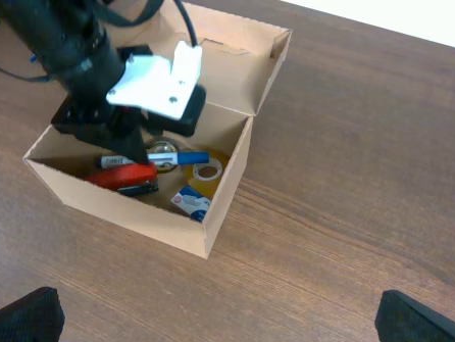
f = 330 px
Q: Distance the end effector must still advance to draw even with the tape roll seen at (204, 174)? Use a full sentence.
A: The gripper's remaining advance to be level with the tape roll seen at (204, 174) is 30.8 centimeters.
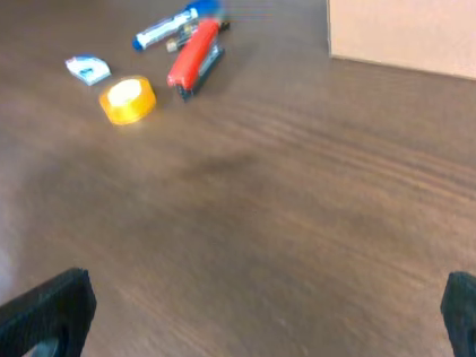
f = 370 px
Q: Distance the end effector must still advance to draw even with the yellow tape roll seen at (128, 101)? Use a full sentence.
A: The gripper's remaining advance to be level with the yellow tape roll seen at (128, 101) is 29.5 centimeters.
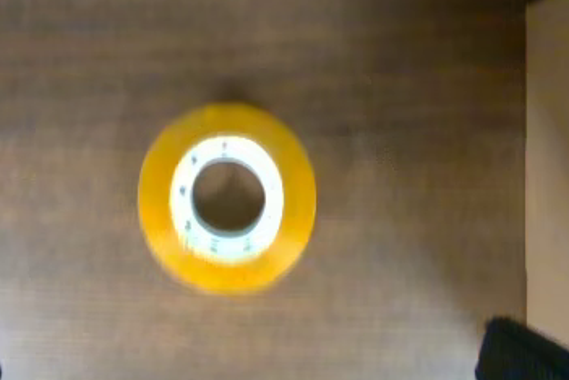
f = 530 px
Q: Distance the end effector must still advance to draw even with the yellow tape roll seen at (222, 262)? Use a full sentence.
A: The gripper's remaining advance to be level with the yellow tape roll seen at (222, 262) is 5.8 centimeters.
